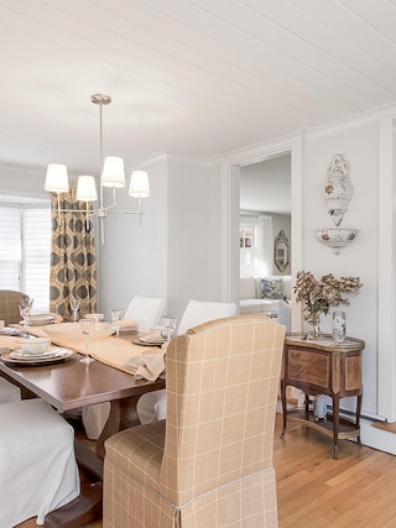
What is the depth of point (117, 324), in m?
2.594
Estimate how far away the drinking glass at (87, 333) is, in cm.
216.5
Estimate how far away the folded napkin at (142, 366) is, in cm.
182.1
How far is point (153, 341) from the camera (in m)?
2.516
